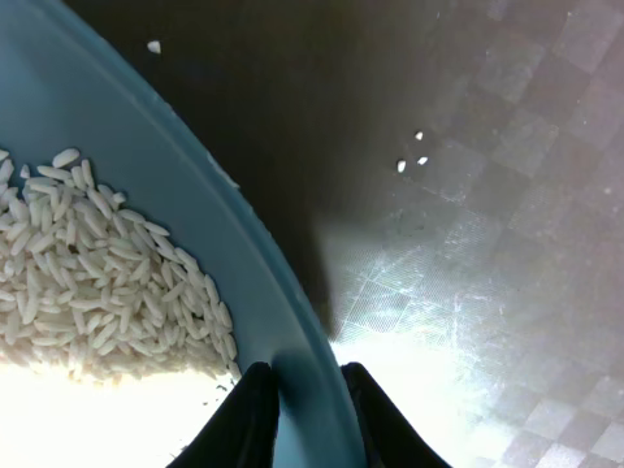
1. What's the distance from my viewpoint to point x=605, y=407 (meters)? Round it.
Around 0.12 m.
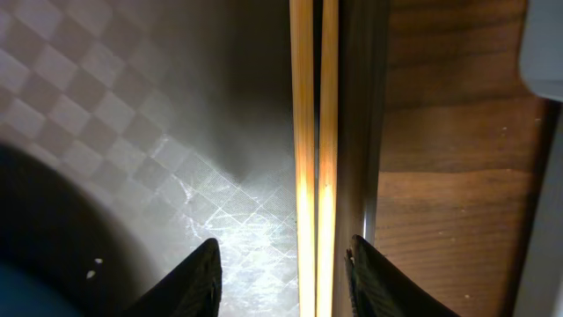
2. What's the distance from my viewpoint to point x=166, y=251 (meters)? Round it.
Around 0.13 m.
